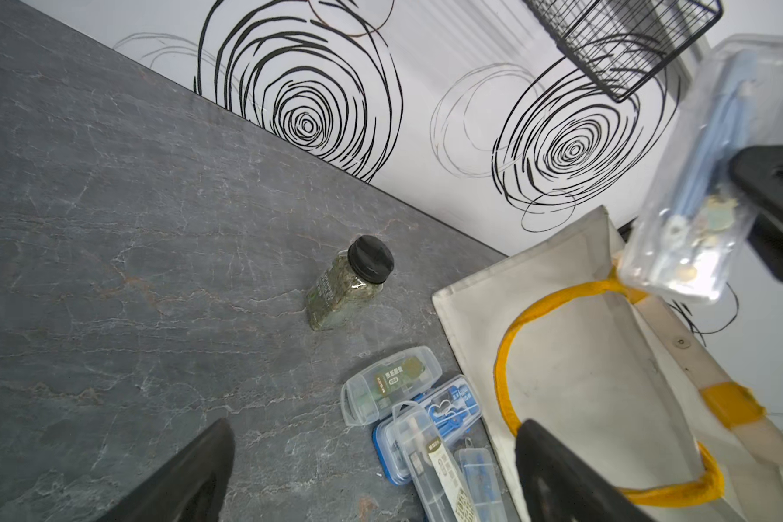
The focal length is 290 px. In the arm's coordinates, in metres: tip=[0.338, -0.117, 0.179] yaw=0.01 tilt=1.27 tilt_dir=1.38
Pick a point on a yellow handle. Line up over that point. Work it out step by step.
Yellow handle: at (498, 365)
Where the gripper would land: (238, 494)
Gap right in the picture ≈ 0.251 m
Gap up in the picture ≈ 0.126 m
Picture right, in the arm's axes = (cos(yaw), sin(yaw)) = (cos(0.01), sin(0.01)) = (1.000, 0.010)
Picture up, in the arm's axes = (-sin(yaw), cos(yaw)) = (-0.010, 1.000)
Move = gap right · picture right + gap up · picture up = 0.251 · (1.000, 0.010) + 0.126 · (-0.010, 1.000) = (0.250, 0.129) m
New position = tip + move = (0.338, -0.117) + (0.250, 0.129) = (0.588, 0.012) m
Length of the move = √(0.250² + 0.129²) = 0.281 m
Lined up already (within 0.02 m)? 0.281 ≥ 0.02, so no
